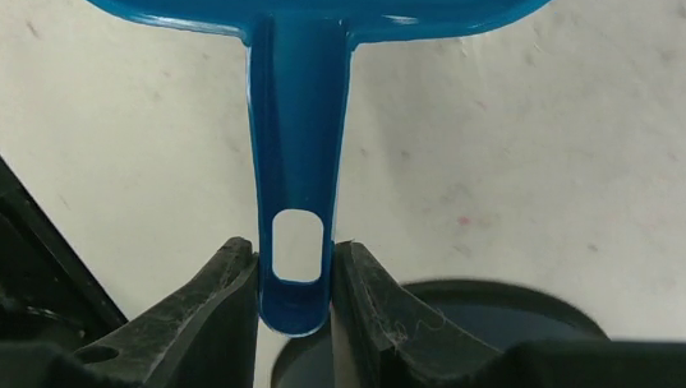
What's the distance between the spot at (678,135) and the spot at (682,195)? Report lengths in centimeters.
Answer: 3.8 cm
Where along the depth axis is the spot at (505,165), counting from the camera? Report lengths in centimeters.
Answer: 27.5 cm
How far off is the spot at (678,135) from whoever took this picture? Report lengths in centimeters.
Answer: 26.5 cm
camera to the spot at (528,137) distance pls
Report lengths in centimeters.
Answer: 26.5 cm
